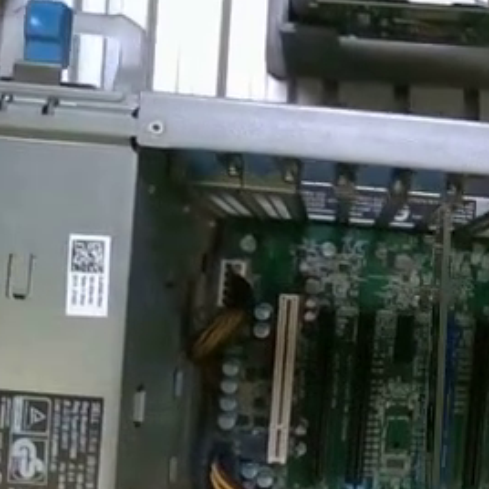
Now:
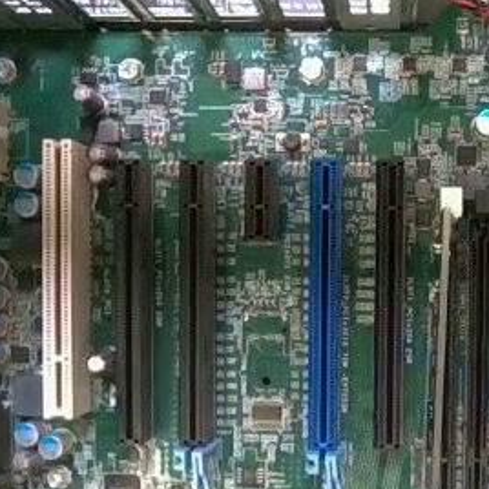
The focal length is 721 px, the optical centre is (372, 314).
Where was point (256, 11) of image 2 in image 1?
[413, 227]
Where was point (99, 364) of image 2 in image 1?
[302, 430]
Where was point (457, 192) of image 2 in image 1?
out of view
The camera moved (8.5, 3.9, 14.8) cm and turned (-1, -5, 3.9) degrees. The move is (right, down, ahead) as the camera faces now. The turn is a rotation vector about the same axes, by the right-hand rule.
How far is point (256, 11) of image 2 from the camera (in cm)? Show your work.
Match in image 1: (413, 227)
Lens distortion: small
With the camera's turn undone = (413, 227) rotated by (1, 5, -3.9) degrees = (470, 209)
Parallax in x = 470 - 256 = 214 px
Pixels from centre = 470 - 372 = 98 px
Depth = (focal length * move right - pixels from centre * move ahead) / parallax = (721 * 8.5 - 98 * 14.8) / 214 = (6128.5 - 1450.4) / 214 = 4678.1 / 214 = 21.9 cm
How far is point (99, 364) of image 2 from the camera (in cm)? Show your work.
Match in image 1: (302, 430)
Lens distortion: small
With the camera's turn undone = (302, 430) rotated by (1, 5, -3.9) degrees = (373, 419)
Parallax in x = 373 - 99 = 274 px
Pixels from centre = 373 - 372 = 1 px
Depth = (focal length * move right - pixels from centre * move ahead) / parallax = (721 * 8.5 - 1 * 14.8) / 274 = (6128.5 - 14.8) / 274 = 6113.7 / 274 = 22.3 cm
